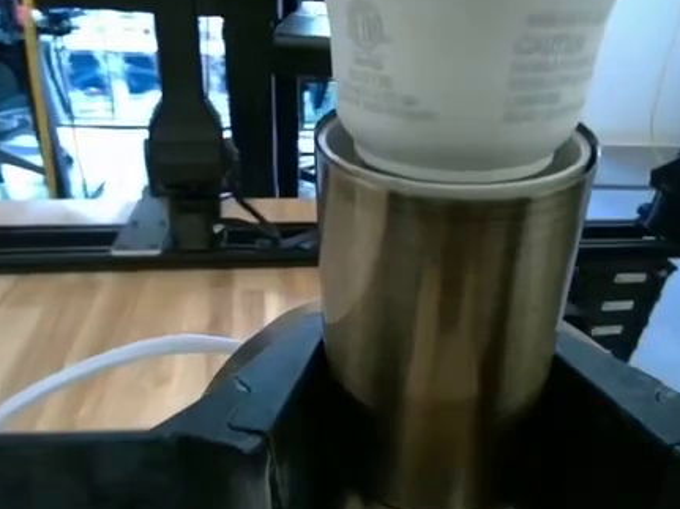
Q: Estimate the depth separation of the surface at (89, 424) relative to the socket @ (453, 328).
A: 12.7 inches
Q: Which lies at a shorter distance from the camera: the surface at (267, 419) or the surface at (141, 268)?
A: the surface at (267, 419)
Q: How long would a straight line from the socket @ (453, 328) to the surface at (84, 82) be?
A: 106.0 inches
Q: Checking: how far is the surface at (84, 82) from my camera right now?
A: 93.0 inches
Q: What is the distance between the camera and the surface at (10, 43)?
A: 75.0 inches
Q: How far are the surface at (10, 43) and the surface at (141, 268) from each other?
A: 72.1 inches
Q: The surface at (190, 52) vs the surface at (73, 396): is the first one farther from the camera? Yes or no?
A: yes
